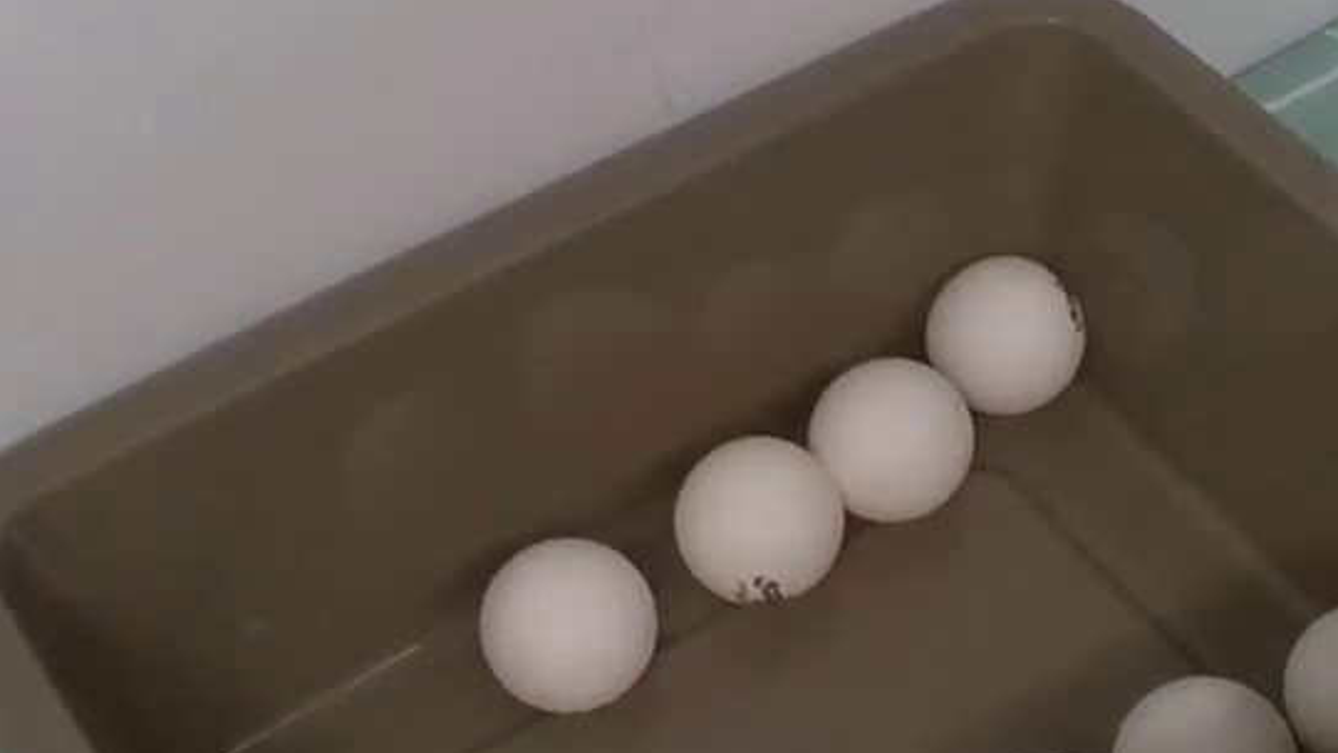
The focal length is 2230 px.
Hey, how wide's one of the table tennis balls, in centimeters? Just the number.
=> 3.8
